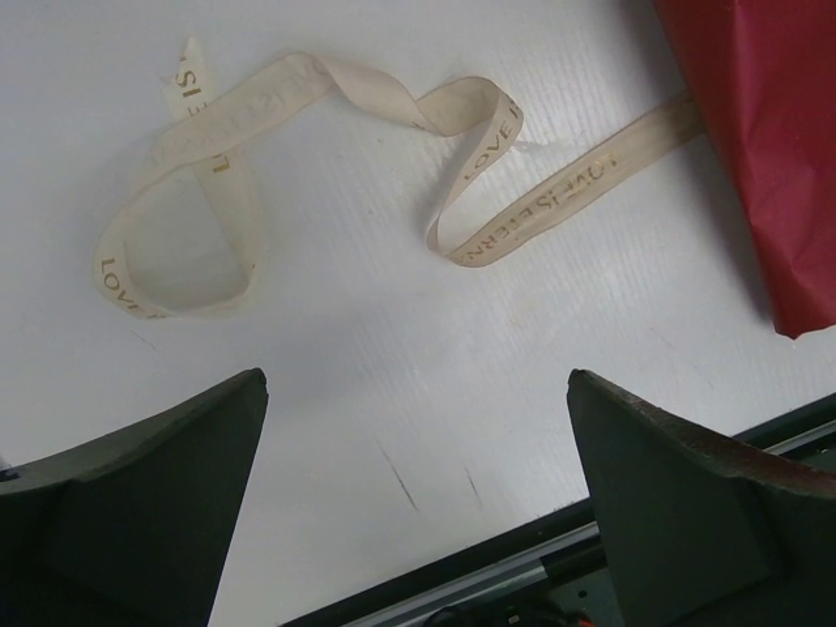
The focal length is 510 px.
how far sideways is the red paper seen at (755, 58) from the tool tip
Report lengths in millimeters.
Estimate: 149 mm to the right.
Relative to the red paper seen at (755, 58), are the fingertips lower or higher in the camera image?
In the camera image, the fingertips appear lower than the red paper seen at (755, 58).
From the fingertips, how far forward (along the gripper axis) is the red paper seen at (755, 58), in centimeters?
The red paper seen at (755, 58) is 15.1 cm ahead.
